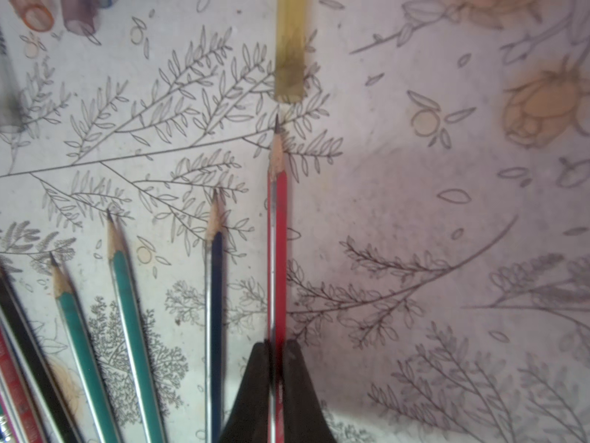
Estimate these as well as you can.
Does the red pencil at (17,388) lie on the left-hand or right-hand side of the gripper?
Going by the photo, left.
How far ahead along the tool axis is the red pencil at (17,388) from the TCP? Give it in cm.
Around 1.8 cm forward.
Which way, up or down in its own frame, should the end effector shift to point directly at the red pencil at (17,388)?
Shift down.
